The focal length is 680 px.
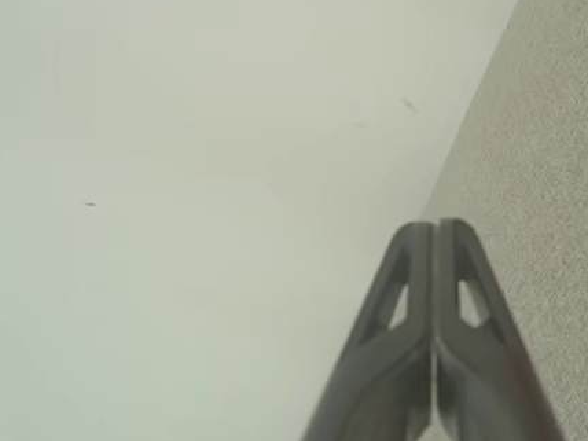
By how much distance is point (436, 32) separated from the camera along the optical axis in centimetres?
53.7

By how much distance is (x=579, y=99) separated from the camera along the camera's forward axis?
29.3 cm

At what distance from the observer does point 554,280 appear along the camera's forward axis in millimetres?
267

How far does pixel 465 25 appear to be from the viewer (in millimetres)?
539
